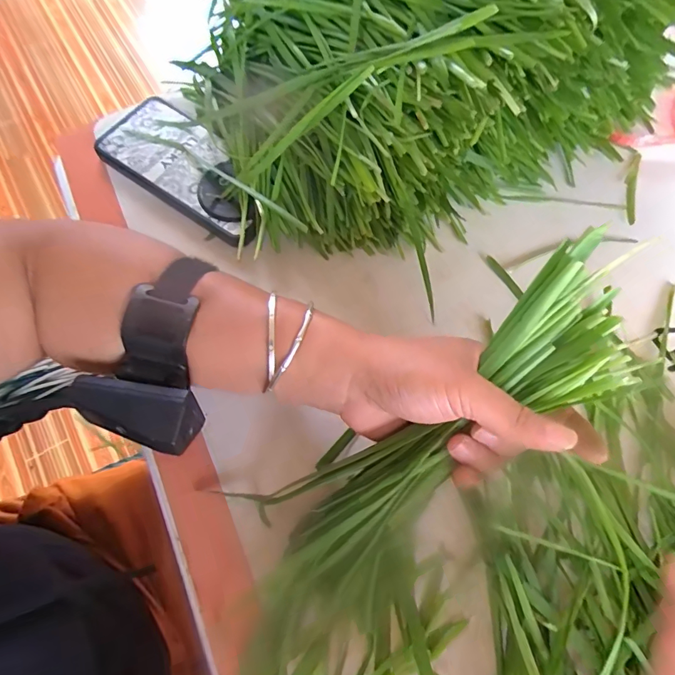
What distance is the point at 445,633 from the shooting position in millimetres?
246

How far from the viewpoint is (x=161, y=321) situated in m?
0.235

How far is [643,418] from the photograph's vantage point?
296mm

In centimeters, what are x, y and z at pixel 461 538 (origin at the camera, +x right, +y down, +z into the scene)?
(7.5, 12.2, 26.4)

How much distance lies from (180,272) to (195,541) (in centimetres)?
16.3

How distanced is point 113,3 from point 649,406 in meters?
1.617

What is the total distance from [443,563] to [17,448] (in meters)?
1.000

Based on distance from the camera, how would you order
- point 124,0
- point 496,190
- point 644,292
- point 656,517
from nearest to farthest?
point 656,517 < point 644,292 < point 496,190 < point 124,0

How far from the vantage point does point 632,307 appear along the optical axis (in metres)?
0.321

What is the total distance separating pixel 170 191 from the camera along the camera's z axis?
34.6 cm

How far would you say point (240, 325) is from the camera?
0.239m

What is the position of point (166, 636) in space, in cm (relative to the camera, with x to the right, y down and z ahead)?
(-15.4, 26.9, 39.2)

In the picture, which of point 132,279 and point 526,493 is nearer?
point 132,279

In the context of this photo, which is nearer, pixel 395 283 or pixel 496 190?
pixel 395 283

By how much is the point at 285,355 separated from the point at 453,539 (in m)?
0.153

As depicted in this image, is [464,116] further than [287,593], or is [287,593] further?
[464,116]

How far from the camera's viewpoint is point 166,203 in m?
0.347

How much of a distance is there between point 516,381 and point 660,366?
0.163m

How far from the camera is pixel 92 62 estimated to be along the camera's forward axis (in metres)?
1.315

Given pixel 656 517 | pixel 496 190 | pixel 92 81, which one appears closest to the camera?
pixel 656 517

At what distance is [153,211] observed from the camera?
1.162ft

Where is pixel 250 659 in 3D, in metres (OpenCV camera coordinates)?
(-0.048, 0.177, 0.239)

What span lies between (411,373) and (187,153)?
10.66 inches
